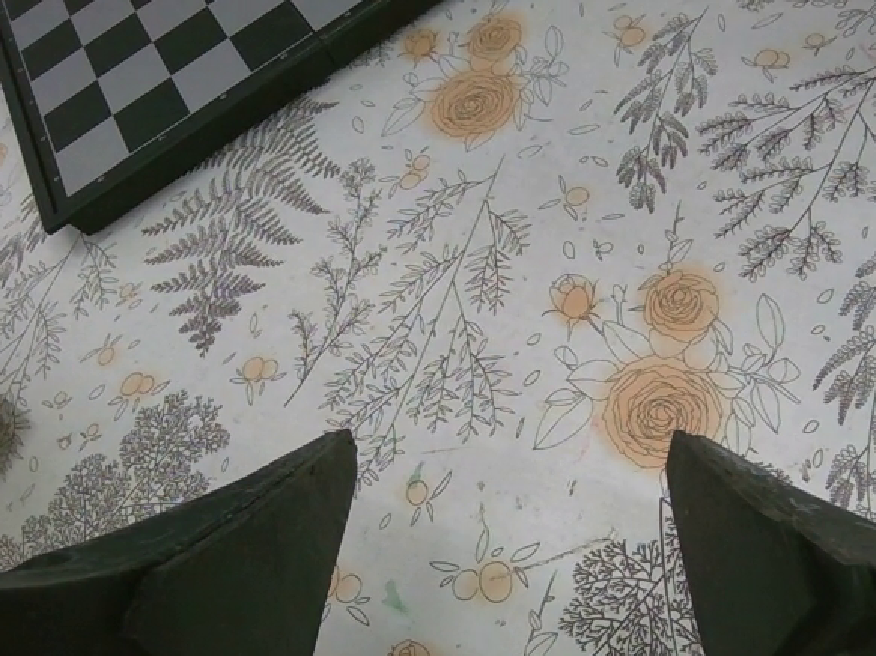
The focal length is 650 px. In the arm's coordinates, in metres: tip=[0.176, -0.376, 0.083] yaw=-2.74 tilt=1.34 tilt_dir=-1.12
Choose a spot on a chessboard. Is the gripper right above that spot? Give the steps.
Chessboard: pixel (142, 78)
Going straight down, the gripper lands at: (558, 520)
Gap right in the picture ≈ -0.206 m
Gap up in the picture ≈ 0.233 m
Picture right, in the arm's axes = (cos(yaw), sin(yaw)) = (cos(-2.74), sin(-2.74)) = (-0.920, -0.391)
Picture up, in the arm's axes = (-sin(yaw), cos(yaw)) = (0.391, -0.920)
Move = gap right · picture right + gap up · picture up = -0.206 · (-0.920, -0.391) + 0.233 · (0.391, -0.920) = (0.281, -0.134) m
New position = tip + move = (0.176, -0.376) + (0.281, -0.134) = (0.457, -0.510) m
Length of the move = √(0.281² + (-0.134)²) = 0.311 m
Lined up (within 0.02 m)? 0.311 ≥ 0.02, so no
